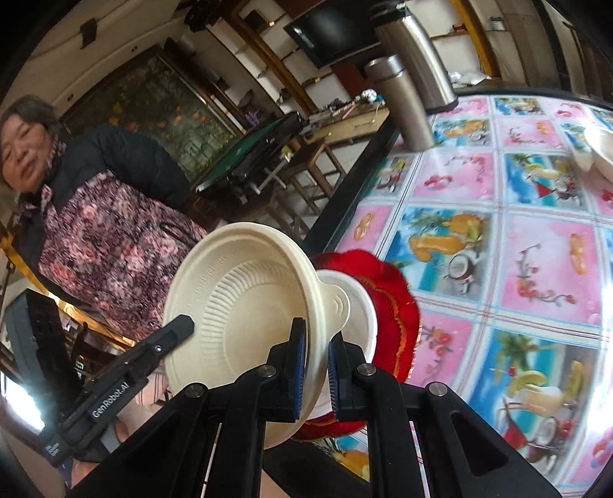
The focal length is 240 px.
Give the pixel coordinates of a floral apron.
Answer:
(107,249)

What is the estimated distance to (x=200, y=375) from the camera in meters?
0.15

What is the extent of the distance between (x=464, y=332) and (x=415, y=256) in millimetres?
109

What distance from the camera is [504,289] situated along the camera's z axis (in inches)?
6.65

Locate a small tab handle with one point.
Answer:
(337,307)

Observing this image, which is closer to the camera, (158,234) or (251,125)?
(158,234)

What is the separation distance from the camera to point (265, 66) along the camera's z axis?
208.5 centimetres

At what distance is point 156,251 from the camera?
15.51 inches

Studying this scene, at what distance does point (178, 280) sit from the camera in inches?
6.44

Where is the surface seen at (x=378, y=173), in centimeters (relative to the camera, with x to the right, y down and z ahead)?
(11.7, -15.9, 38.8)

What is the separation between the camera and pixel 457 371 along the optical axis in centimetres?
15.8

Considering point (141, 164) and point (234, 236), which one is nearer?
point (234, 236)

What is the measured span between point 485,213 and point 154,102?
3.35 meters

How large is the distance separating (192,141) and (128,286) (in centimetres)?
286.1

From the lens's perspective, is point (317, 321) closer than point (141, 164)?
Yes

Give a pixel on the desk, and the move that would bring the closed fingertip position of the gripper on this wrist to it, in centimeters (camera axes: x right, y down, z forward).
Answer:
(498, 238), offset (20.2, -6.4, 6.9)

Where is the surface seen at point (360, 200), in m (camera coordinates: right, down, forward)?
(0.078, -0.102, 0.371)

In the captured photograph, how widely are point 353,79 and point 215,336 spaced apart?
2.72 meters

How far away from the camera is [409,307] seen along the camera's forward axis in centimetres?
17.9

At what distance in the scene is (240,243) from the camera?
0.16 metres
